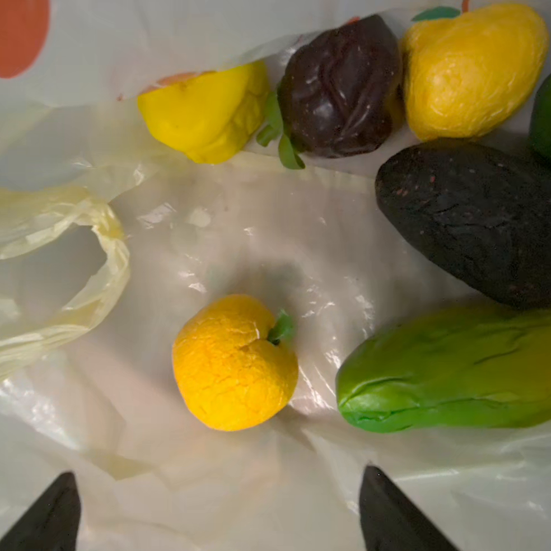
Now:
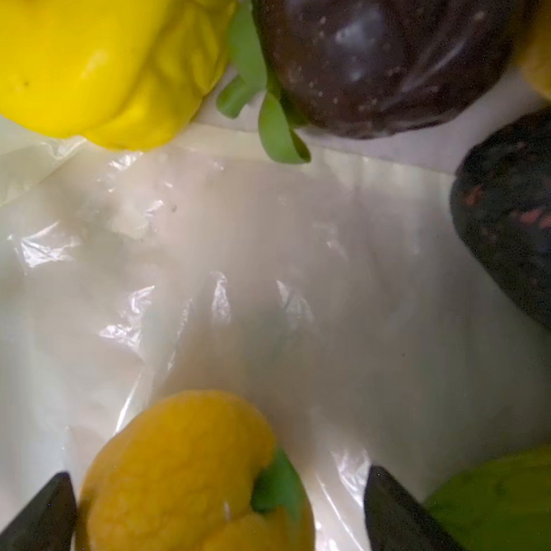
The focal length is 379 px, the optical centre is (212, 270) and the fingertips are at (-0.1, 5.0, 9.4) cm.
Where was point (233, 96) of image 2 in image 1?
[265, 135]
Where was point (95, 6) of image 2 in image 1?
[212, 94]
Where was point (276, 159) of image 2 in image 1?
[286, 166]
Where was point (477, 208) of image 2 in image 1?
[381, 190]
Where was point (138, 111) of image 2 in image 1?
[222, 140]
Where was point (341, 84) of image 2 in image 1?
[316, 131]
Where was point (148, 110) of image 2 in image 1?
[226, 140]
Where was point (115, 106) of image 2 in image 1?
[212, 138]
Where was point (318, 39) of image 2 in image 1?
[305, 112]
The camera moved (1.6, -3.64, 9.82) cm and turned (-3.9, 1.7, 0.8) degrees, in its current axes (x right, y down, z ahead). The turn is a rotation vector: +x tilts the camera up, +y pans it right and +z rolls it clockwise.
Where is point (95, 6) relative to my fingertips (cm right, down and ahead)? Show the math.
In image 1: (212, 94)
Lens distortion: small
Corrected for the turn = (212, 94) rotated by (3.9, -1.7, -0.8) degrees = (198, 62)
Parallax in x = 198 − 95 = 103 px
Pixels from centre = 198 − 212 = -14 px
Depth = (focal length × move right − pixels from centre × move ahead) ÷ parallax = (379 × 1.6 − (-14) × 9.82) ÷ 103 = (606.4 − (-137.48)) ÷ 103 = 743.88 ÷ 103 = 7.2 cm
Right of the camera ≈ -2.2 cm
Down from the camera ≈ -4.7 cm
From the fingertips = (right, down, depth) − fingertips = (-2.2, -4.7, 7.2) − (-0.1, 5.0, 9.4) = (-2.1, -9.7, -2.2) cm
Between the fingers? no
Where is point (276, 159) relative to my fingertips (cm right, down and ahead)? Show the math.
In image 1: (286, 166)
Lens distortion: small, but non-square pixels can throw off triangulation
Depth by eye ≈ 11.3 cm
Right of the camera ≈ 1.9 cm
Down from the camera ≈ -3.1 cm
From the fingertips = (right, down, depth) − fingertips = (1.9, -3.1, 11.3) − (-0.1, 5.0, 9.4) = (2.0, -8.1, 1.9) cm
Between the fingers? no
